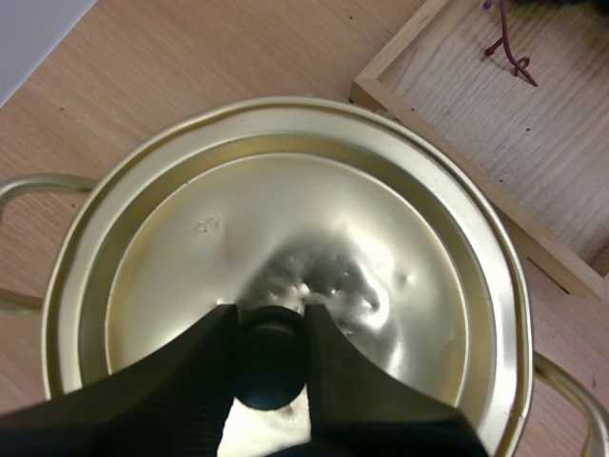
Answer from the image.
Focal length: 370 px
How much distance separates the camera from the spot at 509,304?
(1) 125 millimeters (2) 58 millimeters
1
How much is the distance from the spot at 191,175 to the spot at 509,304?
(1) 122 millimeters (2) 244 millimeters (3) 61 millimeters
1
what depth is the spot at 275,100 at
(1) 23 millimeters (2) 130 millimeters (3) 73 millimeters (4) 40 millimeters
2
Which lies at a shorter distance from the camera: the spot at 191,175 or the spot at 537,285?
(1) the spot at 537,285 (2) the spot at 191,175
2
